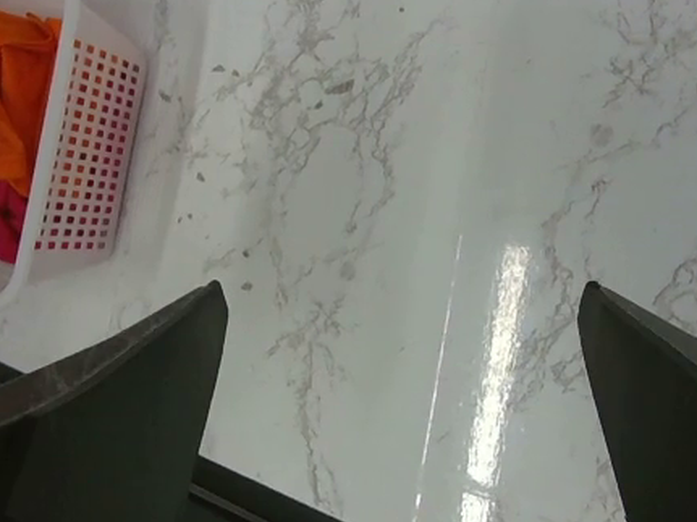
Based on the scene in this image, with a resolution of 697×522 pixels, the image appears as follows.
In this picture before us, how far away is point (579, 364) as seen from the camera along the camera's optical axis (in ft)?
1.186

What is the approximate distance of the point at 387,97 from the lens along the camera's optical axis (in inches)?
17.23

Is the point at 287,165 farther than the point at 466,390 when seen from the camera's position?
Yes

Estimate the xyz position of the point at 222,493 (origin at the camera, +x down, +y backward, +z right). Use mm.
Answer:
(179, -513, -96)

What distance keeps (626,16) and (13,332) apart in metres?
0.626

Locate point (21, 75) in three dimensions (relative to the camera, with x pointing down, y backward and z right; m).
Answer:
(-0.149, -0.517, -0.260)

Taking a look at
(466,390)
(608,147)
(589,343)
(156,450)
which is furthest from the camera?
(466,390)

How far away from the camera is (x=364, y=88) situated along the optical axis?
44.8cm

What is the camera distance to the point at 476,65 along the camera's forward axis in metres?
0.402

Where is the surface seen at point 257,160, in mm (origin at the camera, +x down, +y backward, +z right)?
(-79, -500, -70)

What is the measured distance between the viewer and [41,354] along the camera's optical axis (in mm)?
640

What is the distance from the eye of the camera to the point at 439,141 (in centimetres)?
41.5

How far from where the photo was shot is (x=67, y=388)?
3.65 inches

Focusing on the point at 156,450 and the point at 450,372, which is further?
the point at 450,372

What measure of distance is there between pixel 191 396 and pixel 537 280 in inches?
11.18

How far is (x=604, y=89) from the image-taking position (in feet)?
1.169

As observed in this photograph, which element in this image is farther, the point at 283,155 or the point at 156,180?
the point at 156,180

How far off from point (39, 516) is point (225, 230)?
442 mm

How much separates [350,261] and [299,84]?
0.470 ft

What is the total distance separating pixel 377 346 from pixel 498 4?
0.242 metres

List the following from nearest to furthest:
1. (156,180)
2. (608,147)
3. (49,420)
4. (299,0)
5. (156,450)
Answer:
1. (49,420)
2. (156,450)
3. (608,147)
4. (299,0)
5. (156,180)

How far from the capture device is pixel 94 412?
94 mm

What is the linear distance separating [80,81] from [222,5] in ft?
0.428
